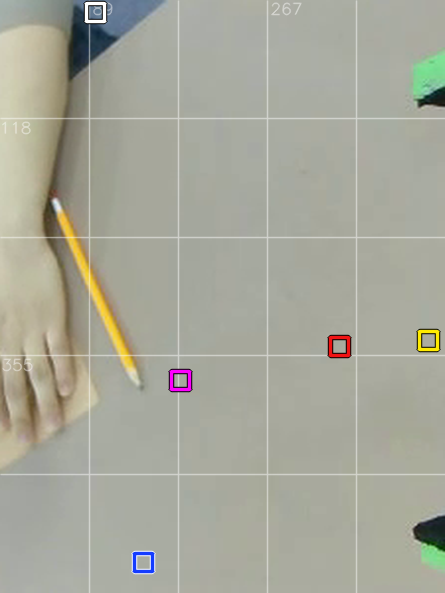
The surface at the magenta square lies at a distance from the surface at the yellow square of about 18.2 cm.
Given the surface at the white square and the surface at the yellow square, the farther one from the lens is the surface at the white square.
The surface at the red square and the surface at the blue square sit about 22.1 cm from each other.
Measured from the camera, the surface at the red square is 48.1 cm away.
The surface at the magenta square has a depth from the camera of 52.6 cm.
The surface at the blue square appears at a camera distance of 52.0 cm.
